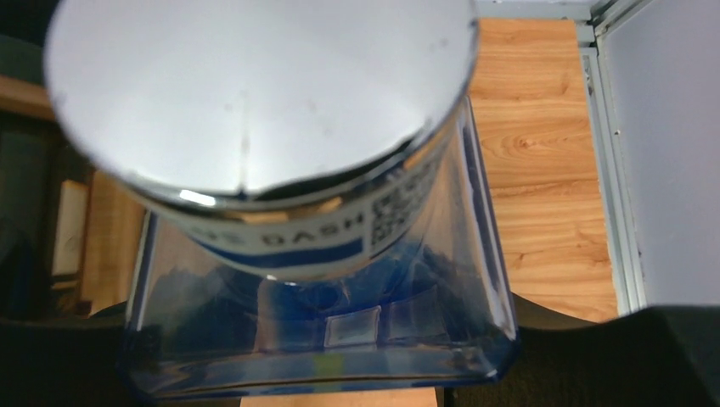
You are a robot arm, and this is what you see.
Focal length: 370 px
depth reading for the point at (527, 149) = 40 centimeters
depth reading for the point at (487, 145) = 39 centimeters
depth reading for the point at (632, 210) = 45 centimeters
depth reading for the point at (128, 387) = 6 centimeters
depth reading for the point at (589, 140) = 41 centimeters
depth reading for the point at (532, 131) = 40 centimeters
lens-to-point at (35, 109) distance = 17 centimeters
